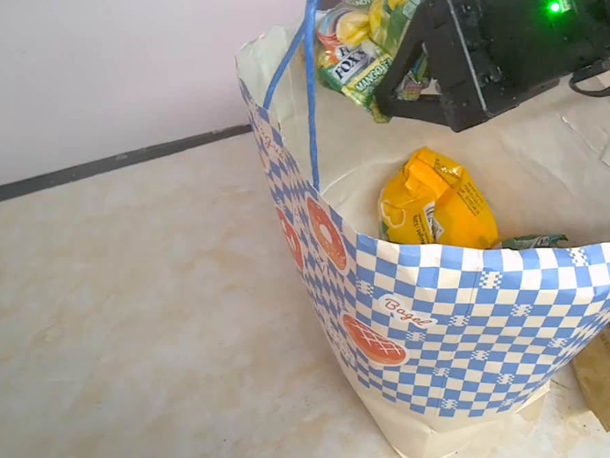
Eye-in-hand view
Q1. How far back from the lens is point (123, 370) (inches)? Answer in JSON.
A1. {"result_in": 20.6}

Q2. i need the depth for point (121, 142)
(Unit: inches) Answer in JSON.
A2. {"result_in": 28.7}

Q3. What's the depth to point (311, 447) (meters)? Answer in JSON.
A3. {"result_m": 0.439}

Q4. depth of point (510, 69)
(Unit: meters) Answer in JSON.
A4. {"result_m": 0.214}

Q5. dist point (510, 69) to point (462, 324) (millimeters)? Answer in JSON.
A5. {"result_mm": 137}

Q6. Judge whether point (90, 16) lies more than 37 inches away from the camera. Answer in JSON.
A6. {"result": false}

